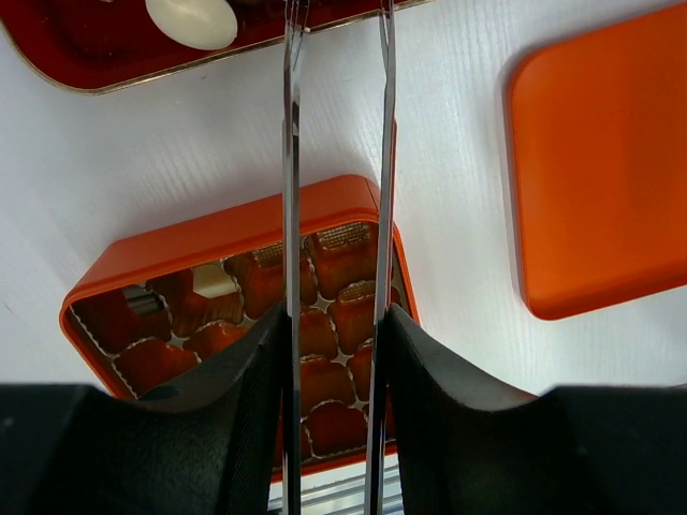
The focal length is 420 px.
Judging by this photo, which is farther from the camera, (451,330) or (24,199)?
(451,330)

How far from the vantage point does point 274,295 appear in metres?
0.238

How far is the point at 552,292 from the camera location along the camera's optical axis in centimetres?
30.6

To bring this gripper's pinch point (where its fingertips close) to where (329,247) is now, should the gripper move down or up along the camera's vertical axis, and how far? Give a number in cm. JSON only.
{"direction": "up", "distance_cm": 2.6}

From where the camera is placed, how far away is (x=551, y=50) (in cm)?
22.1

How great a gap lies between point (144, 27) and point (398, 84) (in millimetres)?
130

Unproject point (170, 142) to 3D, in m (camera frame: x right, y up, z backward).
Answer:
(-0.097, 0.065, -0.232)

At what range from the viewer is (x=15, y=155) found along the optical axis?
228 millimetres

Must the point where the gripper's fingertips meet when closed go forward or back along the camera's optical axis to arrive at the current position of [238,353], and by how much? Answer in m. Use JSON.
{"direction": "back", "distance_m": 0.054}

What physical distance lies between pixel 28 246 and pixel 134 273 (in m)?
0.099

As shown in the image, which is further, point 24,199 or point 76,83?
point 24,199

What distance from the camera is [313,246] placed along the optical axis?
244mm

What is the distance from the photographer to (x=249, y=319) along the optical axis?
23.2cm

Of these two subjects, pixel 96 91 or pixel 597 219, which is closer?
pixel 96 91

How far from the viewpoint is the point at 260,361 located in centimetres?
9.2

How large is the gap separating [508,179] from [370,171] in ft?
0.284

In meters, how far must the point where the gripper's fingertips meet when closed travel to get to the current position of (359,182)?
0.109

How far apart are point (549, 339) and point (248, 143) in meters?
0.267

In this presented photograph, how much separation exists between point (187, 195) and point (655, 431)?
25.1 cm

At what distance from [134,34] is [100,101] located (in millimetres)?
40

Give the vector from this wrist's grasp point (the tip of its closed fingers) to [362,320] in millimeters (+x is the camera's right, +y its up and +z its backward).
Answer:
(14, -19, -110)

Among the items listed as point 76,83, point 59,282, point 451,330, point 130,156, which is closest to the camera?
point 76,83

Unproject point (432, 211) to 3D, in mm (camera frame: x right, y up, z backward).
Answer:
(55, 30, -267)

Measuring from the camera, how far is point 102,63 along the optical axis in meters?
0.207

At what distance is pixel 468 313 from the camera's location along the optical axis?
1.017 ft

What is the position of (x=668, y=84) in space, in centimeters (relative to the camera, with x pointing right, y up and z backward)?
(18.5, 10.0, -23.8)

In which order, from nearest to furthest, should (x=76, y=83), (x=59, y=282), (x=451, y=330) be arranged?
(x=76, y=83) < (x=59, y=282) < (x=451, y=330)
